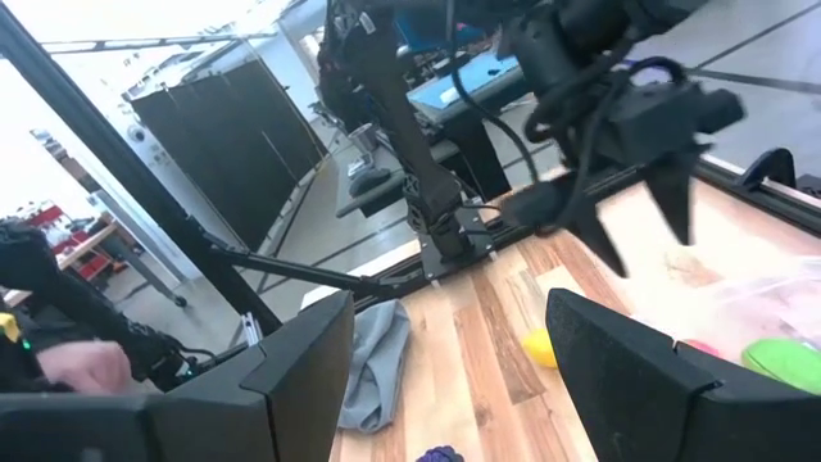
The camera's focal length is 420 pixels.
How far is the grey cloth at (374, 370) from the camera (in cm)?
56.4
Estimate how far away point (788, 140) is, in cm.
187.9
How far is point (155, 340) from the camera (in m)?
0.809
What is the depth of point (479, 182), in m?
1.092
